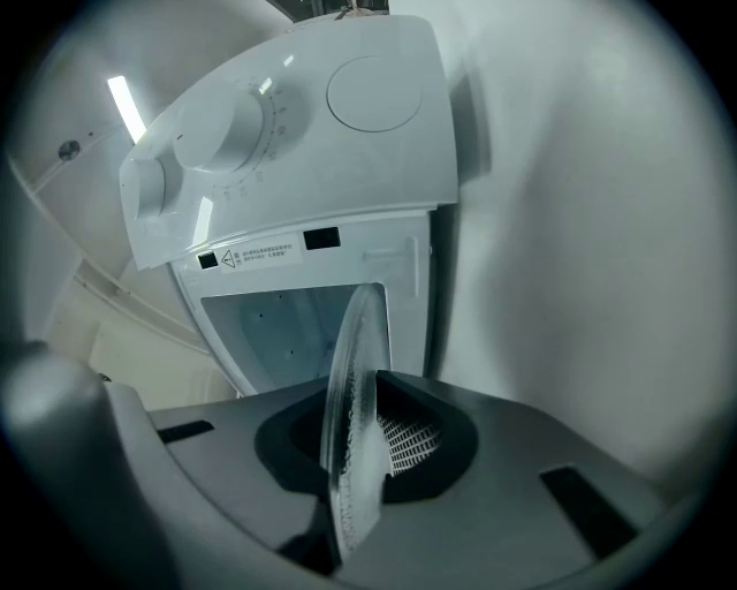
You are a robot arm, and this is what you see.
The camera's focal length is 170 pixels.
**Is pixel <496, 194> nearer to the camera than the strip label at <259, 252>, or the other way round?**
pixel <496, 194>

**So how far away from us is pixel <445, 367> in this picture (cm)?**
14.5 centimetres

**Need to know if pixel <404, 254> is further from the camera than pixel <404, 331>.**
no

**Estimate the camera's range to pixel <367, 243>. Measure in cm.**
10.0 centimetres

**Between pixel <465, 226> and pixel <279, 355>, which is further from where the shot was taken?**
pixel <279, 355>

